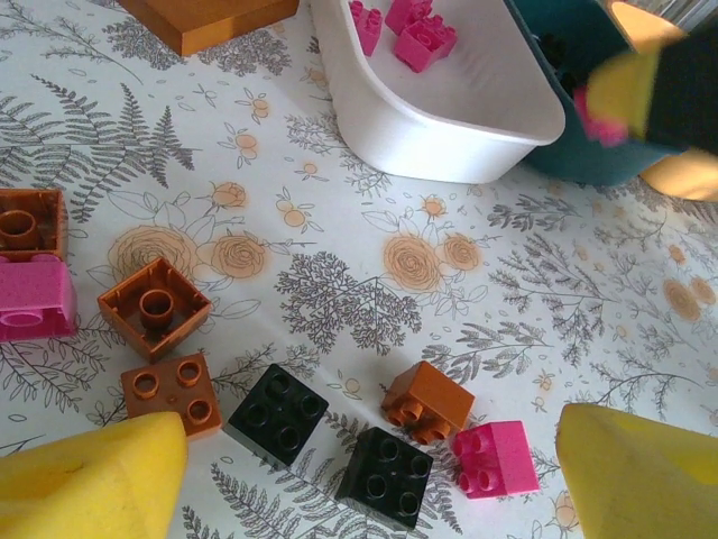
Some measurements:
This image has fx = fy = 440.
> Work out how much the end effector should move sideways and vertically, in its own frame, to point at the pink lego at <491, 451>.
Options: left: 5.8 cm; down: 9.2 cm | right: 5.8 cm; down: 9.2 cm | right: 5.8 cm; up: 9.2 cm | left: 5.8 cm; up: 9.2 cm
right: 5.8 cm; down: 9.2 cm
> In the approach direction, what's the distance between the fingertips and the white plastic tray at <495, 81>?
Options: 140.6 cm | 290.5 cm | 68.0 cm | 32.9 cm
32.9 cm
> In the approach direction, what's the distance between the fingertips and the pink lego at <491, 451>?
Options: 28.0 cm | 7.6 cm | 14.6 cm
7.6 cm
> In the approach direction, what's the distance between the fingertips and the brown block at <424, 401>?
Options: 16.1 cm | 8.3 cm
8.3 cm
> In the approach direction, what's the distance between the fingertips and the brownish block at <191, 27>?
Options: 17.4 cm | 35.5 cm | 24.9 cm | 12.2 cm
24.9 cm
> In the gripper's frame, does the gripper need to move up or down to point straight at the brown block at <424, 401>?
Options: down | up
down
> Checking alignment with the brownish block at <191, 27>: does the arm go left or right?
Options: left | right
left
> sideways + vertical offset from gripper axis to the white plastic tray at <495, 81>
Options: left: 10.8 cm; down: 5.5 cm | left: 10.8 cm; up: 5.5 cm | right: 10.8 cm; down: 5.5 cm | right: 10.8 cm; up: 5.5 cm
right: 10.8 cm; up: 5.5 cm
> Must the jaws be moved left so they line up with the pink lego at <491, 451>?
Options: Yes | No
No
